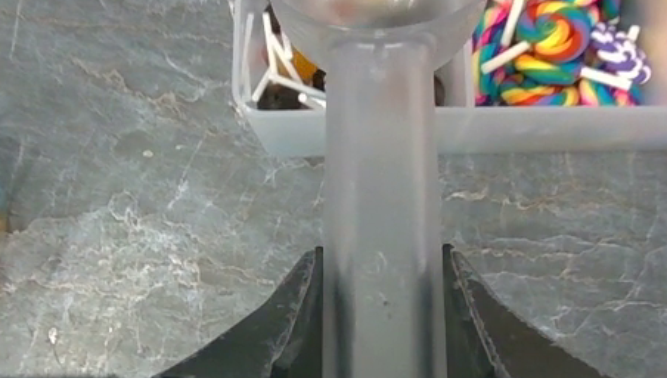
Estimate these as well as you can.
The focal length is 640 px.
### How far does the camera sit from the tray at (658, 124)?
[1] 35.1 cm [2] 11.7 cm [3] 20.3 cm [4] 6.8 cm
3

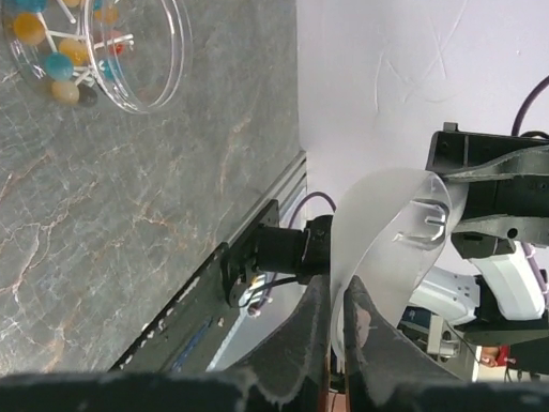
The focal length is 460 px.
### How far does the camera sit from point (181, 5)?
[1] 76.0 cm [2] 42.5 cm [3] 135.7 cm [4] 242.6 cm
2

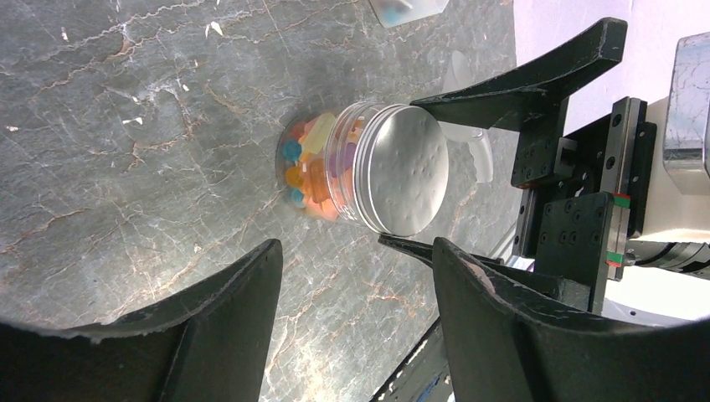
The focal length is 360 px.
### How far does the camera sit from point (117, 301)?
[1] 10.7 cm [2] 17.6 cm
2

